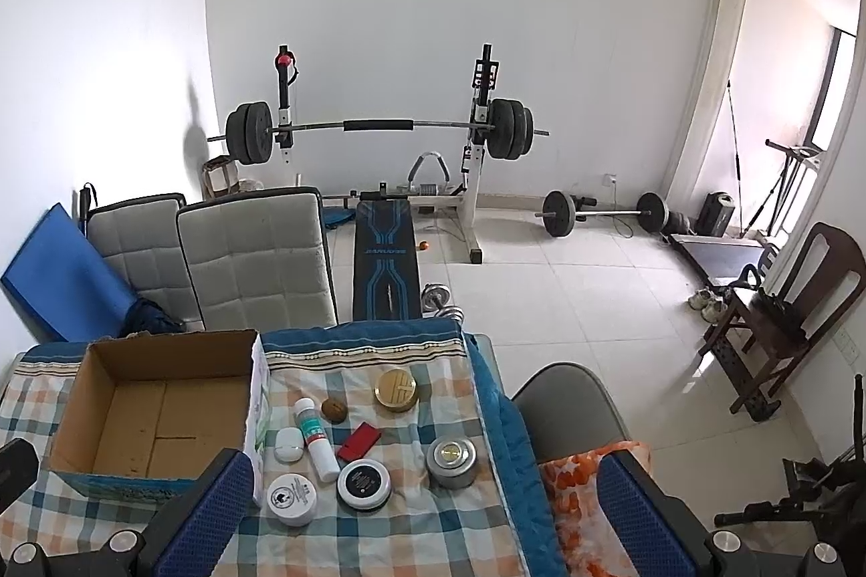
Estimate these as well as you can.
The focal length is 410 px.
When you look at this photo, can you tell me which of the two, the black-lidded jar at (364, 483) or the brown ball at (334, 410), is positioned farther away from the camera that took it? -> the brown ball
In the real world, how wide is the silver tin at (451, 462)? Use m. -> 0.072 m
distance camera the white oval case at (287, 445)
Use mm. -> 587 mm
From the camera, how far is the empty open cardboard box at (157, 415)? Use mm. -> 599 mm
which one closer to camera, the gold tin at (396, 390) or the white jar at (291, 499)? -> the white jar
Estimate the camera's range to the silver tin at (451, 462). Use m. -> 0.560 m
